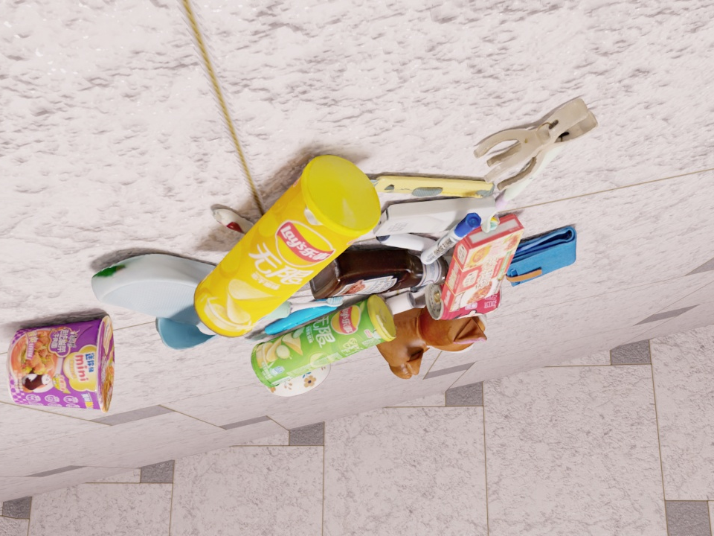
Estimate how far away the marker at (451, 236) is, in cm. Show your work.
Edges: (421, 260), (479, 215)
Real span across the view ≈ 7.7 cm
Span in pixels = √((479 − 421)² + (260 − 215)²) = 73 px
Focal length ≈ 680 px
Depth = focal length × real span ÷ span in pixels = 680 × 7.7 ÷ 73 = 71.7 cm
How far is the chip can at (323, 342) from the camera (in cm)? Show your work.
Edges: (254, 372), (392, 314)
Real span across the view ≈ 22.2 cm
Span in pixels = √((392 − 254)² + (372 − 314)²) = 150 px
Depth = focal length × real span ÷ span in pixels = 680 × 22.2 ÷ 150 = 100.6 cm
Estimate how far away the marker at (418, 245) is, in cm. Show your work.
Edges: (378, 236), (448, 249)
Real span across the view ≈ 8.1 cm
Span in pixels = √((448 − 378)² + (249 − 236)²) = 71 px
Depth = focal length × real span ÷ span in pixels = 680 × 8.1 ÷ 71 = 77.6 cm
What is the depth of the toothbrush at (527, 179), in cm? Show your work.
Edges: (495, 209), (564, 143)
Real span across the view ≈ 9.5 cm
Span in pixels = √((564 − 495)² + (209 − 143)²) = 95 px
Depth = focal length × real span ÷ span in pixels = 680 × 9.5 ÷ 95 = 68.0 cm
